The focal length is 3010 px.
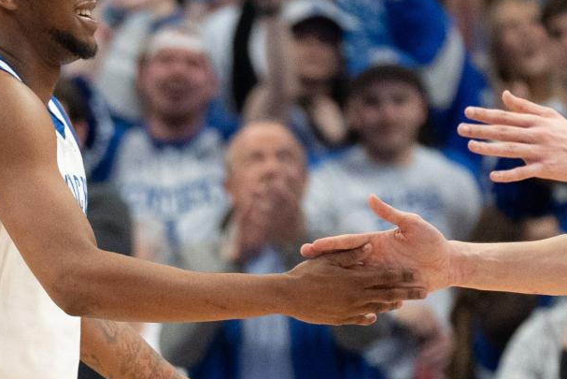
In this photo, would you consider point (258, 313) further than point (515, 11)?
No

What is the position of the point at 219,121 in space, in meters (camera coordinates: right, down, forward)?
(-0.33, -0.35, 15.61)

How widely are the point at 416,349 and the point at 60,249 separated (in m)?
6.94

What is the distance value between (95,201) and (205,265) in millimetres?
694

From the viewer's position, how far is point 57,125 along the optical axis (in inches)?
264

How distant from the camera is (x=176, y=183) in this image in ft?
48.9

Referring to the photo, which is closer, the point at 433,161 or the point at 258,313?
the point at 258,313

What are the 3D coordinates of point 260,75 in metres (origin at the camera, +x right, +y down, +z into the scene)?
(-0.12, -0.59, 15.57)

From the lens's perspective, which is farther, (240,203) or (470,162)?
(470,162)

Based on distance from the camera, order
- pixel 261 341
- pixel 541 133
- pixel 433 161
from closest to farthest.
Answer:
1. pixel 541 133
2. pixel 261 341
3. pixel 433 161

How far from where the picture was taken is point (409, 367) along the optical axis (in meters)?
12.9

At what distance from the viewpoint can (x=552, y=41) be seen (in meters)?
14.8

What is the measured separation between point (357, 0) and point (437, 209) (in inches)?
83.9

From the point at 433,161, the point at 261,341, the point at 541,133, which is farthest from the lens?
the point at 433,161

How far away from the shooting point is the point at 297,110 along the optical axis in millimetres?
15221

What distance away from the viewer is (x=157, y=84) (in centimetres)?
1498

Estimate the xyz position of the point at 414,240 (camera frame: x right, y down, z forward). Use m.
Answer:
(0.31, 0.12, 7.21)

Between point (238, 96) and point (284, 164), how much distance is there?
3317mm

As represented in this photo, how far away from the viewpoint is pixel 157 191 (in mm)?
14870

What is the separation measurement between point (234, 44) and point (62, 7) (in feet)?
30.3

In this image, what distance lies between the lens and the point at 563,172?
5767mm

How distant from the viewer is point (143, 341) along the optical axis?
7354 millimetres

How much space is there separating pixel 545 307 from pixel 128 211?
205cm
